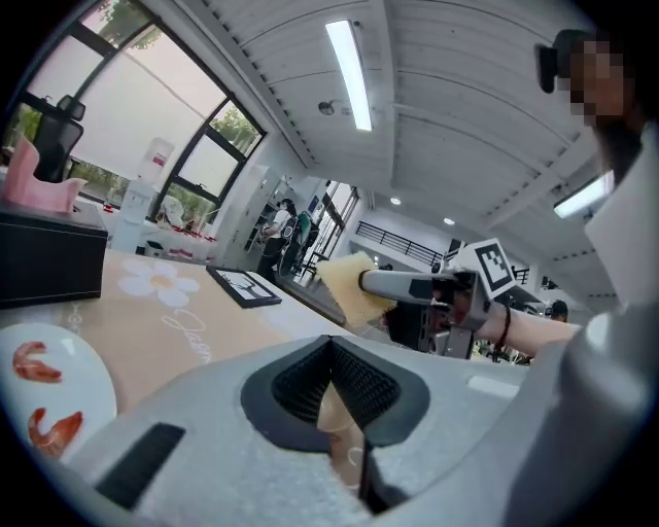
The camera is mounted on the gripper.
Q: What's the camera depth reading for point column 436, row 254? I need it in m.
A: 4.44 m
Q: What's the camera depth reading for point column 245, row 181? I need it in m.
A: 2.24 m
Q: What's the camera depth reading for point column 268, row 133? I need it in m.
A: 2.37 m
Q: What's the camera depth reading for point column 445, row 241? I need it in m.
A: 4.38 m
